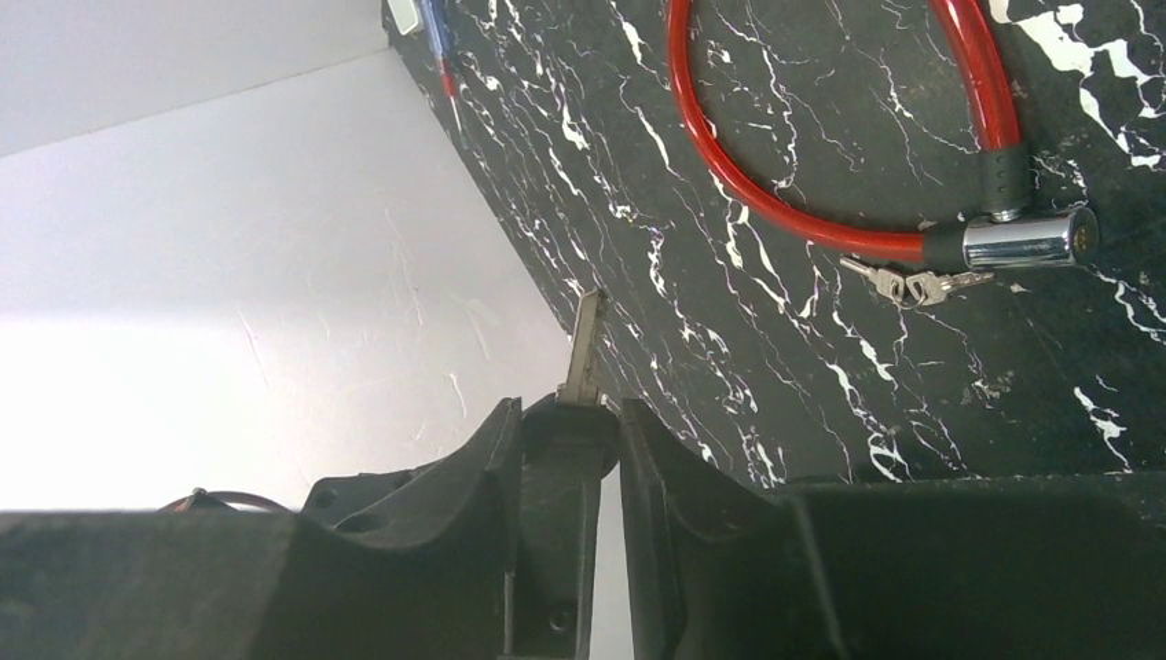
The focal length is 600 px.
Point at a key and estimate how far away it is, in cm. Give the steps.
Pixel: (888, 281)
Edges: (841, 257), (904, 292)
Apparent size = sqrt((904 - 841)**2 + (292 - 257)**2) = 72 px
Actual size ~ 3.9 cm
Distance from the camera = focal length * actual size / apparent size = 600 * 3.9 / 72 = 32.5 cm
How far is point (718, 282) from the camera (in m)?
0.449
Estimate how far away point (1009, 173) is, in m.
0.237
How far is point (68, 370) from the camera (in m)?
0.627
